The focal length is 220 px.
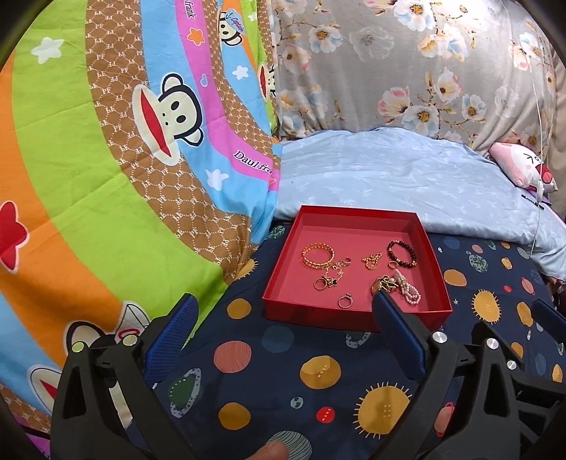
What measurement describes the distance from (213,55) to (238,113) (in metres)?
0.218

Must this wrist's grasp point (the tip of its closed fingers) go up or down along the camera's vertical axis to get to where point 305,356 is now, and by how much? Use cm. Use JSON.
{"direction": "down", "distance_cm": 11.6}

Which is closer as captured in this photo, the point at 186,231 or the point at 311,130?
the point at 186,231

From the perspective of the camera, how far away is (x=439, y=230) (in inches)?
14.98

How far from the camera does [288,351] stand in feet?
0.781

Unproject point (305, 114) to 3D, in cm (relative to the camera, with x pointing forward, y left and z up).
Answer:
(105.7, -11.8, 63.0)

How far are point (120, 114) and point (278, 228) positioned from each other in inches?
15.42

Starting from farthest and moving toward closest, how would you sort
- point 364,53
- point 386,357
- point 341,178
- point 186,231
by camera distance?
point 364,53
point 341,178
point 186,231
point 386,357

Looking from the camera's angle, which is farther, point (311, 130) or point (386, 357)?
point (311, 130)

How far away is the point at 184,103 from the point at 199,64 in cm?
15.2

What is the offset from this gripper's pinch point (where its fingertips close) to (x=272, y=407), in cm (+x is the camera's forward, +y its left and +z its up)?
(4.6, 1.1, -15.4)

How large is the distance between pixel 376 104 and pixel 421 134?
29.8 cm

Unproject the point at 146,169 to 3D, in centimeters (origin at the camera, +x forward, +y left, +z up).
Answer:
(30.1, 22.8, 10.2)

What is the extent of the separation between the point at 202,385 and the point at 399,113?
126.5cm

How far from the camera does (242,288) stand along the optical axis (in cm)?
33.3

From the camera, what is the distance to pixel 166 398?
174mm

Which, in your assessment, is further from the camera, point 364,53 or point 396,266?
point 364,53

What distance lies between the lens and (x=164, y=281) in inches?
9.54

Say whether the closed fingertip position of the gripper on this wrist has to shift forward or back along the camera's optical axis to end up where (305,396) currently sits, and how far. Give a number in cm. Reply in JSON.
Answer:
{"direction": "forward", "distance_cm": 5.5}

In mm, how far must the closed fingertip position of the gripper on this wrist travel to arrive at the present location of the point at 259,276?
229

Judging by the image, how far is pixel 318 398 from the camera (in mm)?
182

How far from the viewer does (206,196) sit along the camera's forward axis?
1.342ft

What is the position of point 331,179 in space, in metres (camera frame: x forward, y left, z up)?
(0.563, -0.130, 0.136)

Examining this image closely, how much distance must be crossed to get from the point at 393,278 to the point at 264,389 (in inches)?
9.68

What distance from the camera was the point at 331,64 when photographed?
824mm

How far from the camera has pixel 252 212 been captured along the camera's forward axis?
16.66 inches

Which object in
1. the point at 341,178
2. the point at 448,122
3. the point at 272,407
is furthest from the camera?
the point at 448,122
